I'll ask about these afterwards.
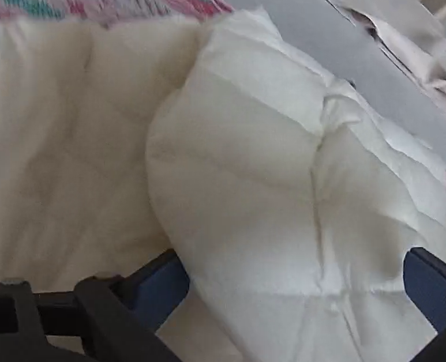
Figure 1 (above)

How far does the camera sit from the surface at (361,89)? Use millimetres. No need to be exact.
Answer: Close to 460 millimetres.
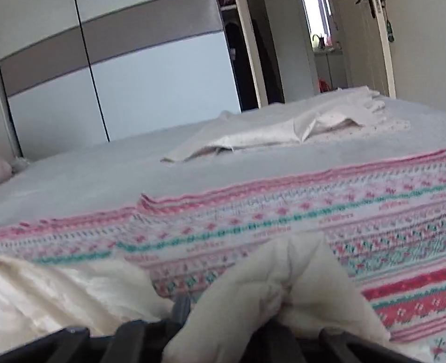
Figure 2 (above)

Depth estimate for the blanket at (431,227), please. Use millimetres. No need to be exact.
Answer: It's about 287 millimetres away.
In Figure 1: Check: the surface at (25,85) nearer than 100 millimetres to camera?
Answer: No.
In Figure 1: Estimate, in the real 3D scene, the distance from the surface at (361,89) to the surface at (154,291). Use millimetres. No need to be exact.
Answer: Around 405 millimetres, point to point.
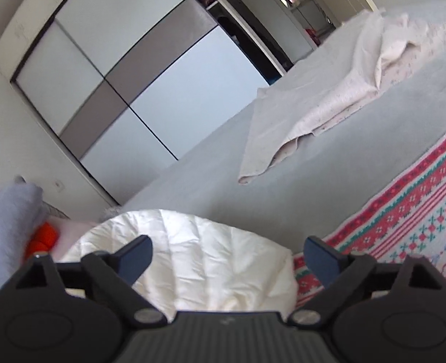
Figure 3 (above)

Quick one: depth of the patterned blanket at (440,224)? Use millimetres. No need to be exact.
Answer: Depth: 157 millimetres.
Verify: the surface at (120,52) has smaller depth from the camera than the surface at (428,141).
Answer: No.
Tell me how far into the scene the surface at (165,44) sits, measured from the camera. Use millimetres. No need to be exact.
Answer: That's 1628 millimetres.
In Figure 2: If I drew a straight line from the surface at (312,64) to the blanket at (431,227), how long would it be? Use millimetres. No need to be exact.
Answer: Around 3697 millimetres, point to point.
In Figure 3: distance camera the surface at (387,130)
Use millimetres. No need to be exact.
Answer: The surface at (387,130) sits about 296 millimetres away.
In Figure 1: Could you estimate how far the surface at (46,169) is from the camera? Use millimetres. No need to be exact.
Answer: 168 millimetres.
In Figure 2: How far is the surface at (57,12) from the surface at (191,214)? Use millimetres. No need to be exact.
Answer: Roughly 2178 millimetres in a straight line.
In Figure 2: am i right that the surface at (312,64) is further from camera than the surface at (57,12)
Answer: Yes.
